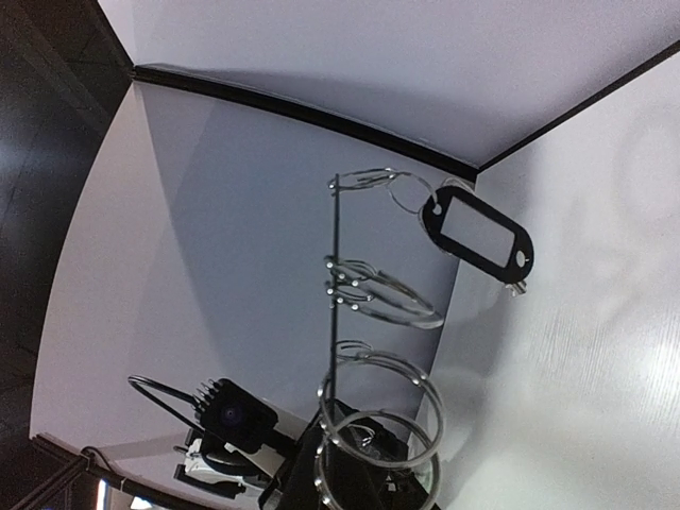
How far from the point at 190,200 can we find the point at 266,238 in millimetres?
202

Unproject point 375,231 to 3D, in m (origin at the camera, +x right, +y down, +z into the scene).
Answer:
(0.105, -0.057, 0.843)

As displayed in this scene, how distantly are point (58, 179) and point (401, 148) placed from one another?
3083 millimetres

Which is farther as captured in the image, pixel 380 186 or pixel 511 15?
pixel 380 186

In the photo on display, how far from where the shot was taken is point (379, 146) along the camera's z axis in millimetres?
869

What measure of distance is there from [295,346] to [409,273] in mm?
308

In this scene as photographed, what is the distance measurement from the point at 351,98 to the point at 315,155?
0.172m

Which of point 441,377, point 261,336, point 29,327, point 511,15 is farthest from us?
point 29,327

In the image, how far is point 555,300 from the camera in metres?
0.447

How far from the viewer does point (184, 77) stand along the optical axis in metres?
0.811

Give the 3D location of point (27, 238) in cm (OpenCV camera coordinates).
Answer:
(-266.4, -15.1, 242.8)

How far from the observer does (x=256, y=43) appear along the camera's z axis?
624 mm

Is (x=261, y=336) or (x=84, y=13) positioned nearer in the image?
(x=261, y=336)

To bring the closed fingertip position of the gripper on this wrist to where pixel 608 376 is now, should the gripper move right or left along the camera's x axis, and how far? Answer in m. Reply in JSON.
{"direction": "right", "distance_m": 0.310}

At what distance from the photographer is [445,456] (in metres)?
0.574

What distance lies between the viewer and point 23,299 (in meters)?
2.448

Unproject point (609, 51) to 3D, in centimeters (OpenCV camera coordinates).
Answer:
(39.8, -29.1, 35.6)

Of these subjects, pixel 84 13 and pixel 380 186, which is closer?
pixel 380 186

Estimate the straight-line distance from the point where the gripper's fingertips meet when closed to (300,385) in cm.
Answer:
72.8

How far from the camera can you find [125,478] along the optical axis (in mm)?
686

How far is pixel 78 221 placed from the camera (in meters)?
0.756

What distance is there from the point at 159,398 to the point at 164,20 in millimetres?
829

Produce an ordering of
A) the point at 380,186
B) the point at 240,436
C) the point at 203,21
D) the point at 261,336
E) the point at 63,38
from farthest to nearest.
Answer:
1. the point at 63,38
2. the point at 380,186
3. the point at 261,336
4. the point at 203,21
5. the point at 240,436

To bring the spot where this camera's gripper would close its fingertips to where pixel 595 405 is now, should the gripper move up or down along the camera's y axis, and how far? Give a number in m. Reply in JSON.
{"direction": "down", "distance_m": 0.117}

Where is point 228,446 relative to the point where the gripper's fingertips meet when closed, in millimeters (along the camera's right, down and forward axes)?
(-84, 106, 172)

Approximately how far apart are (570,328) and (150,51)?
3.301ft

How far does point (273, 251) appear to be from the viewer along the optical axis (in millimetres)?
813
